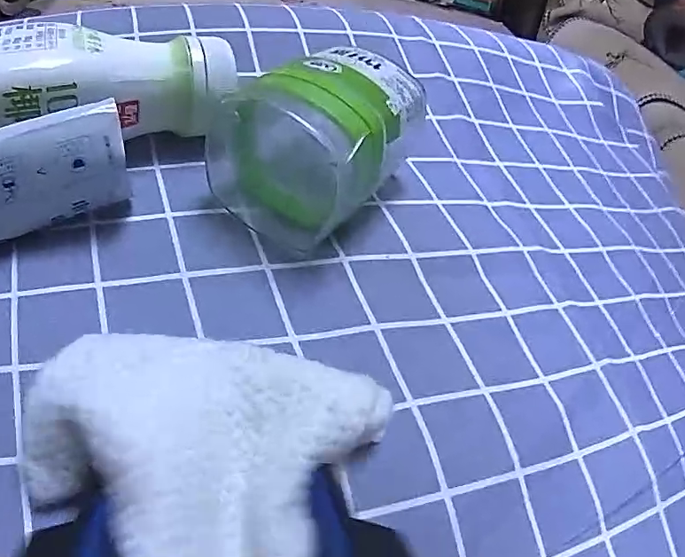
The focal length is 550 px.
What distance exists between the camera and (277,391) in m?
0.12

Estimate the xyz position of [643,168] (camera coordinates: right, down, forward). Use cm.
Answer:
(19.2, -7.3, 30.1)

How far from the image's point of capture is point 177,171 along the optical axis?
0.19m

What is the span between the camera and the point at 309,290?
0.17m

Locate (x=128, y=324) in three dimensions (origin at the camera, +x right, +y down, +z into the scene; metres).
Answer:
(-0.059, 0.012, 0.144)

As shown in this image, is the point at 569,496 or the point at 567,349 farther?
the point at 567,349

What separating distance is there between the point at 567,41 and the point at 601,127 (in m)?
1.72

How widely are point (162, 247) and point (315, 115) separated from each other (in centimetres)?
6.3

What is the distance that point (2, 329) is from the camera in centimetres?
13.2

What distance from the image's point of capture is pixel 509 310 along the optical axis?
0.19 m

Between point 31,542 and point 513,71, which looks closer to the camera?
point 31,542

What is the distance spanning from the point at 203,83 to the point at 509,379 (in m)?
0.14

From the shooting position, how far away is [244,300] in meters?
0.16

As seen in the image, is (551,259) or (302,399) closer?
(302,399)

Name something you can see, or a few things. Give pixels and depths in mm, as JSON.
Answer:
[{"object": "crumpled white tissue", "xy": [202, 476], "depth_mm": 101}]

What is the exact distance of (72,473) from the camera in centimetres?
10.4

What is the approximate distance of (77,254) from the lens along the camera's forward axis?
156 mm
